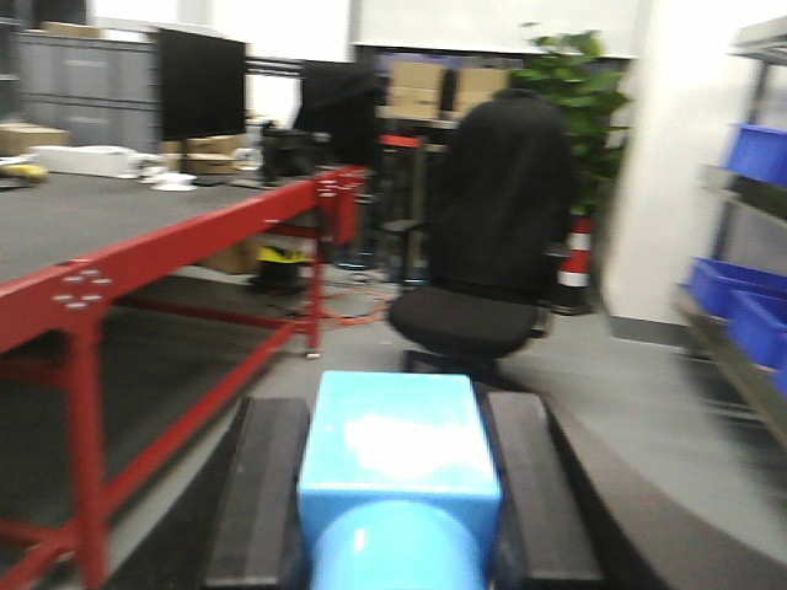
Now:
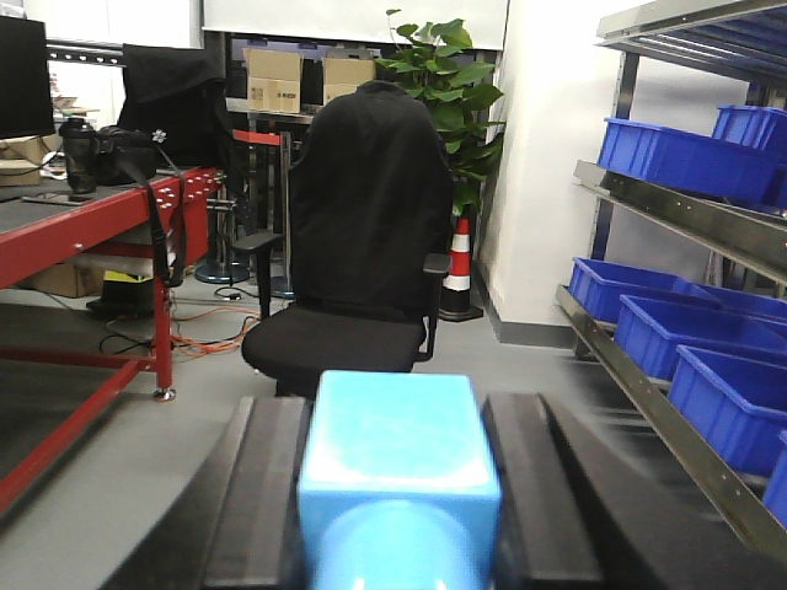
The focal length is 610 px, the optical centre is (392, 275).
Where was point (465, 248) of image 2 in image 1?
[583, 247]
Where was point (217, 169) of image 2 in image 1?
[366, 166]
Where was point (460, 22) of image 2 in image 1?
[592, 33]
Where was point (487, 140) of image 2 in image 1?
[610, 144]
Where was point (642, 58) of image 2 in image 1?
[774, 65]
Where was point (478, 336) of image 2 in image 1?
[591, 329]
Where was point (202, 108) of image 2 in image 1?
[358, 114]
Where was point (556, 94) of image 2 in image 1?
[684, 99]
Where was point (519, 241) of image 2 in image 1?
[639, 241]
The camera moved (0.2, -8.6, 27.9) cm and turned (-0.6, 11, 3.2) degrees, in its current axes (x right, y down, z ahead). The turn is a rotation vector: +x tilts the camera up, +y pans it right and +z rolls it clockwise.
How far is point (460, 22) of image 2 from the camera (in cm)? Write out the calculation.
Same point in image 1: (592, 33)
Lens distortion: small
Corrected for the turn = (592, 33) rotated by (0.6, -11, -3.2) degrees = (456, 28)
Shift in y = 28 - 22 = 6 px, too small to triangulate
Depth by eye ≈ 297.3 cm
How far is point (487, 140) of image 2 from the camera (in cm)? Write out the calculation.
Same point in image 1: (610, 144)
Lens distortion: small
Corrected for the turn = (610, 144) rotated by (0.6, -11, -3.2) degrees = (478, 135)
Shift in x = 478 - 487 = -9 px, too small to triangulate
Depth by eye ≈ 321.1 cm
